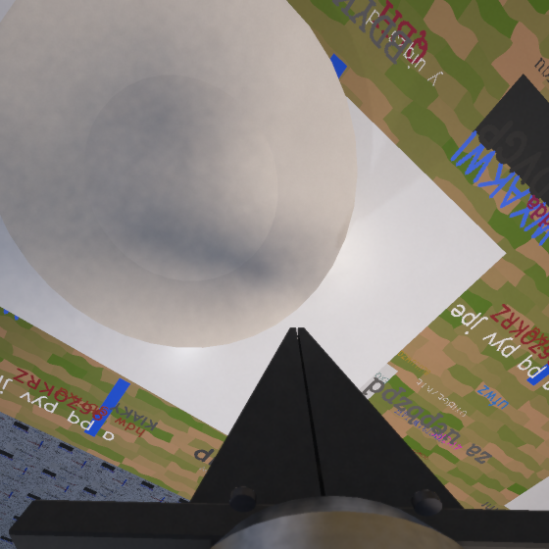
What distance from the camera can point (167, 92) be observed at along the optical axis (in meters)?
0.164

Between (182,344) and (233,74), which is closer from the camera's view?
(233,74)

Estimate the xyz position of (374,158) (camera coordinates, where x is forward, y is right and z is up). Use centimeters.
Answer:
(17.9, 7.5, 8.8)

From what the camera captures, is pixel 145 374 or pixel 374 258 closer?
pixel 374 258

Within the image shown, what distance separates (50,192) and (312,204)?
7.67 inches

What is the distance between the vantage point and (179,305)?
20.3 centimetres

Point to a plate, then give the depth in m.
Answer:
(174,161), 0.176 m

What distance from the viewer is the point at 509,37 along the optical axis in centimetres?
15.8

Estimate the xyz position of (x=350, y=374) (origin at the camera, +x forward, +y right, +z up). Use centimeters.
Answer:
(23.6, 7.6, -9.9)

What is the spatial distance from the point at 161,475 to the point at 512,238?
43.3 cm

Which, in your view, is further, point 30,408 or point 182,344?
point 30,408

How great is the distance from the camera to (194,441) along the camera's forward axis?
0.864 ft

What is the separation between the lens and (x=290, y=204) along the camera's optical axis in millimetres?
182

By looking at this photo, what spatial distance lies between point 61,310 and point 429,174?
1.098ft

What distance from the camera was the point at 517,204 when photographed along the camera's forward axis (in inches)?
7.45

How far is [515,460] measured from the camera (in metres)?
0.271

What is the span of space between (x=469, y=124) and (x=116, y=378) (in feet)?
1.233

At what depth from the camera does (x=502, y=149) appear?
178 millimetres
